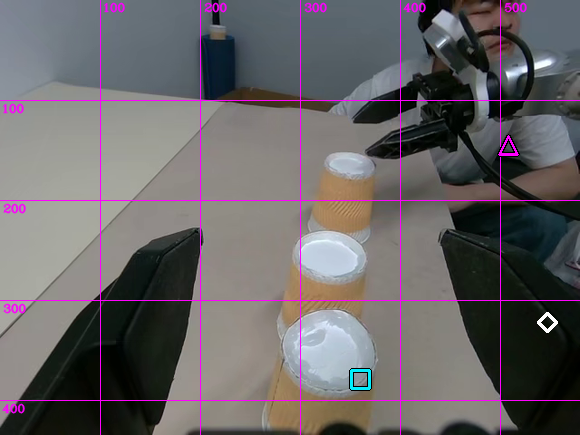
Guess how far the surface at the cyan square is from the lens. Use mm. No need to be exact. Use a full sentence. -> The distance between the camera and the surface at the cyan square comes out to 174 millimetres.
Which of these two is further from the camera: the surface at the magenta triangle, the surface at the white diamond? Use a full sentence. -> As for the surface at the magenta triangle and the surface at the white diamond, the farther away is the surface at the magenta triangle.
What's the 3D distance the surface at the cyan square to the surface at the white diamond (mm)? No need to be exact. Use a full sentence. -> The straight-line distance between the surface at the cyan square and the surface at the white diamond is 127 millimetres.
